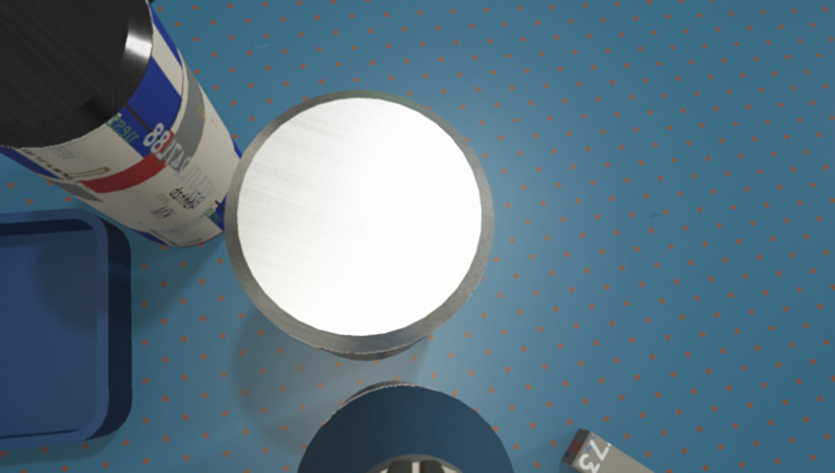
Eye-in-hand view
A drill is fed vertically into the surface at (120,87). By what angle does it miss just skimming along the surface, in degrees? ~45 deg
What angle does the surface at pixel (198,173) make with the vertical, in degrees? ~0 deg
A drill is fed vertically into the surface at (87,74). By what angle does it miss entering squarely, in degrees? ~0 deg
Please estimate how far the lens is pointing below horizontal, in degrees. ~78 deg
